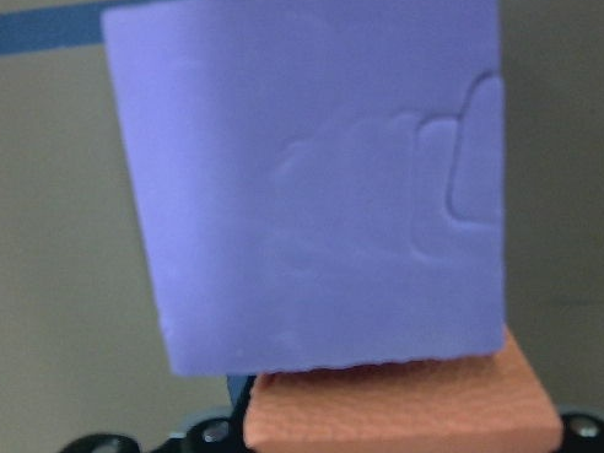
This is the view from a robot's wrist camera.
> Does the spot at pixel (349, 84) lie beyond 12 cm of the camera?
No.
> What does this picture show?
A close-up of a purple, foam-like block with curved lines pressed into its face, above an orange textured piece at the bottom edge, with a plain greyish surface and a strip of blue behind.
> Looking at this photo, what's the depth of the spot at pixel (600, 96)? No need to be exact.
Roughly 14 cm.
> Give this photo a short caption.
Purple block up close
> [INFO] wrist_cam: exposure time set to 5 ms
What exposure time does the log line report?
The log line reports an exposure time of 5 ms.
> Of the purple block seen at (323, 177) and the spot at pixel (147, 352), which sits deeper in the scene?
The spot at pixel (147, 352).
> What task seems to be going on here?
Handling a foam-like block
